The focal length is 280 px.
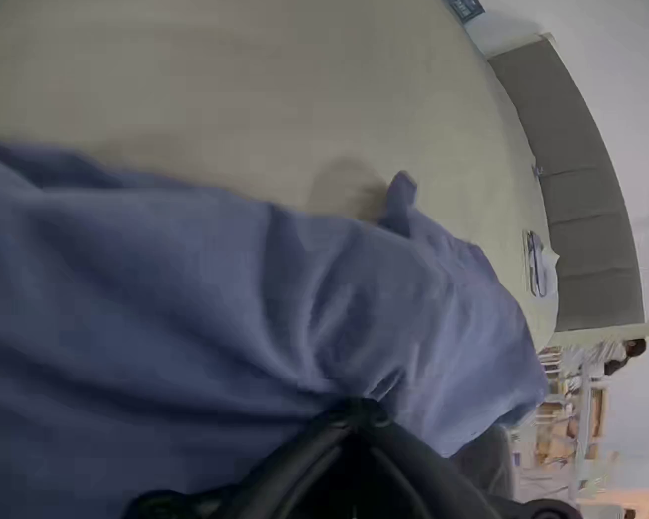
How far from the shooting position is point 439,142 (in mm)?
254

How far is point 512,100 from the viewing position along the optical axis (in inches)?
30.04

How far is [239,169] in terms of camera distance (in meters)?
0.111

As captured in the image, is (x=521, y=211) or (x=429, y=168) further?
(x=521, y=211)

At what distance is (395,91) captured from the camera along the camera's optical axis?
212 mm

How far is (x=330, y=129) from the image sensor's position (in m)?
0.152

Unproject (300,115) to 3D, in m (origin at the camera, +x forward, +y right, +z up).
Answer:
(0.138, -0.014, 0.076)

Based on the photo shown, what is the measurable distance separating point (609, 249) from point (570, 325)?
0.255 metres

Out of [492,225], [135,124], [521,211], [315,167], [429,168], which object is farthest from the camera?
[521,211]

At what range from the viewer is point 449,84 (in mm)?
323

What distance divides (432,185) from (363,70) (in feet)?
0.369

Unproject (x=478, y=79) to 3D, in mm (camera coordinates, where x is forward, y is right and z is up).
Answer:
(500, 334, 426)

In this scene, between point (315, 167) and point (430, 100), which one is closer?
point (315, 167)

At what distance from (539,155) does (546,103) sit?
0.227 metres

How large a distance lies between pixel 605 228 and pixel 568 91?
0.514m

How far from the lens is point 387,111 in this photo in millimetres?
197

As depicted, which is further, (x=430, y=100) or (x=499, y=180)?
(x=499, y=180)

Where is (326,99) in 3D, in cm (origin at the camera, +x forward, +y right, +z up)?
(15.4, -0.1, 9.6)

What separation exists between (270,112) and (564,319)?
0.873m

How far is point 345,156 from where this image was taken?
0.157m

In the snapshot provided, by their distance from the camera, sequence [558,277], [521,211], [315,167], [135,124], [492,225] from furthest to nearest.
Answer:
[558,277], [521,211], [492,225], [315,167], [135,124]

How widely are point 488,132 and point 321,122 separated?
0.425 meters

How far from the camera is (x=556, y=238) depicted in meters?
0.632
